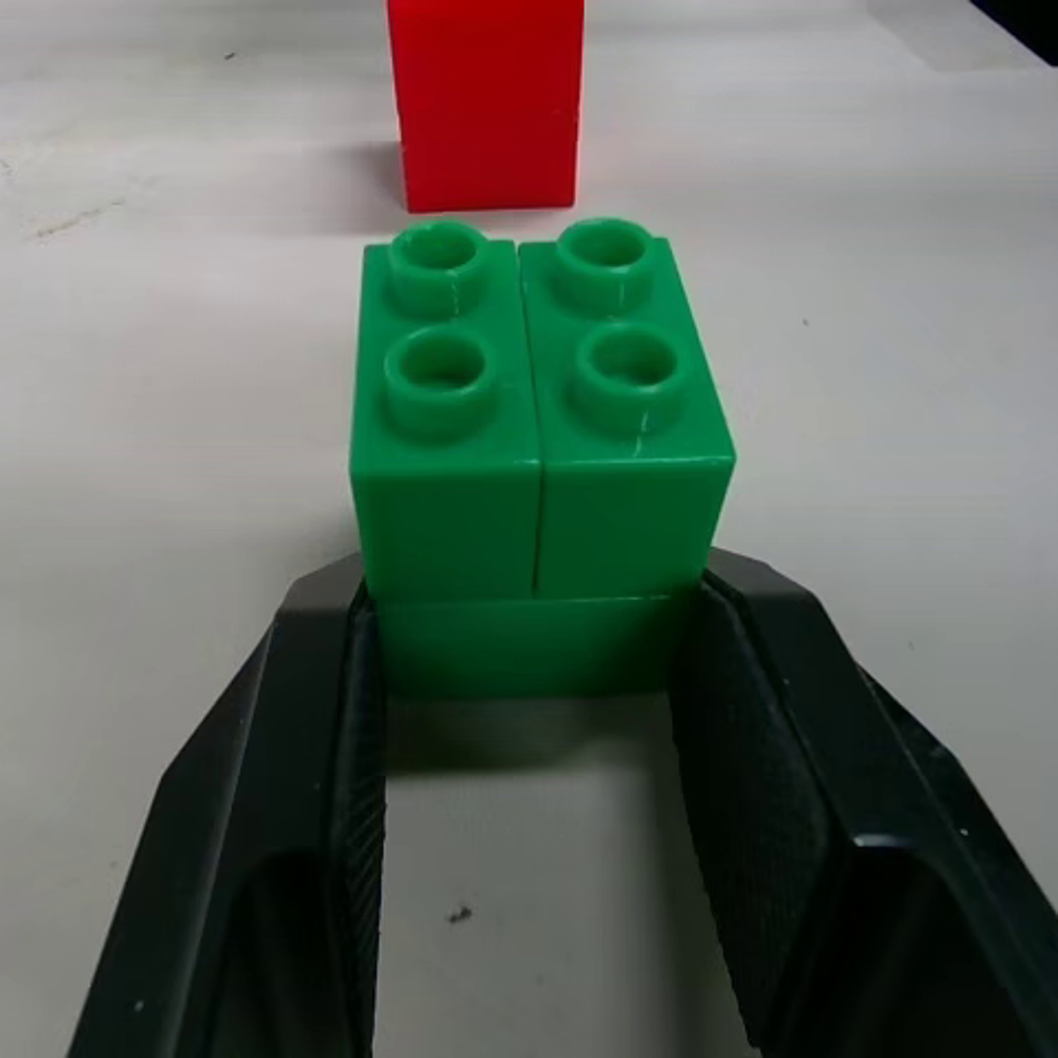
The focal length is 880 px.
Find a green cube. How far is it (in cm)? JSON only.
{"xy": [525, 422], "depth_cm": 7.7}
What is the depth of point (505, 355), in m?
0.083
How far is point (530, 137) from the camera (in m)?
0.149
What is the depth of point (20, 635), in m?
0.101
